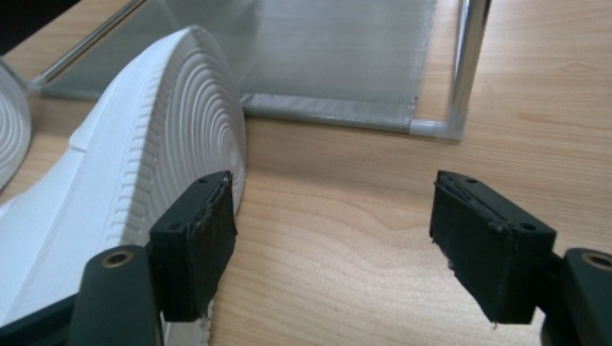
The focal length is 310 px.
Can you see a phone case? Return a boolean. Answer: false
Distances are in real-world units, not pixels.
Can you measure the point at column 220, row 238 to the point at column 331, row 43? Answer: 27.9 centimetres
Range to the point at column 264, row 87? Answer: 29.4 centimetres
